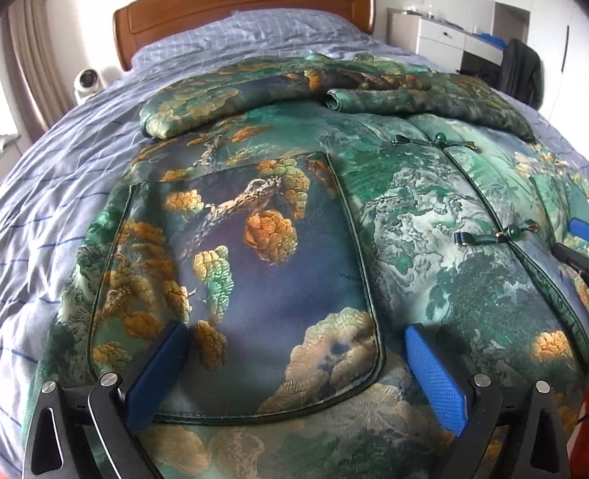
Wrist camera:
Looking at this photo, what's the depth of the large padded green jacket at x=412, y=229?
Around 103 millimetres

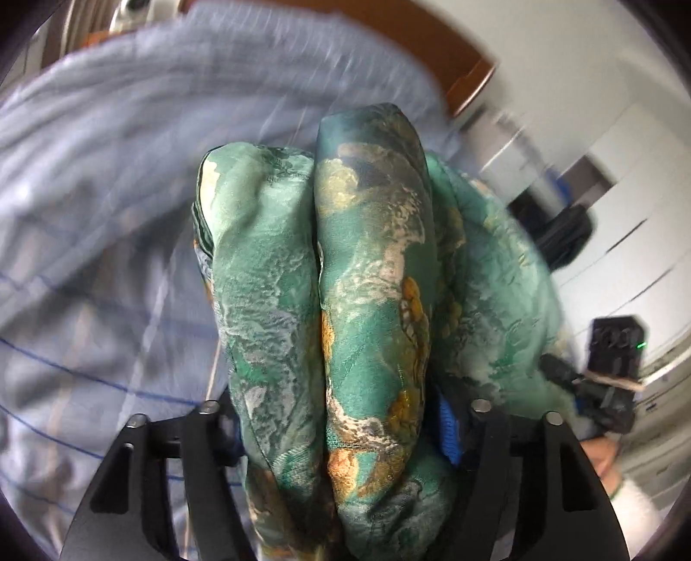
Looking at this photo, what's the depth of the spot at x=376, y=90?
Around 785 millimetres

